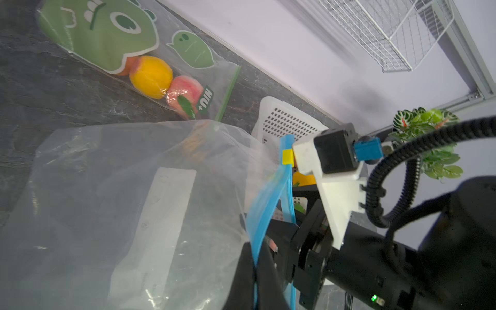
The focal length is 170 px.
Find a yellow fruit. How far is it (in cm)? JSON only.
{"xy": [150, 74], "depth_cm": 31.2}
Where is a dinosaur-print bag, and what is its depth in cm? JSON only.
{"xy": [126, 37], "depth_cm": 30.0}
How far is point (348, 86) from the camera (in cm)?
64.2
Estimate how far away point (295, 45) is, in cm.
54.7
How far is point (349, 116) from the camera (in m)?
0.765
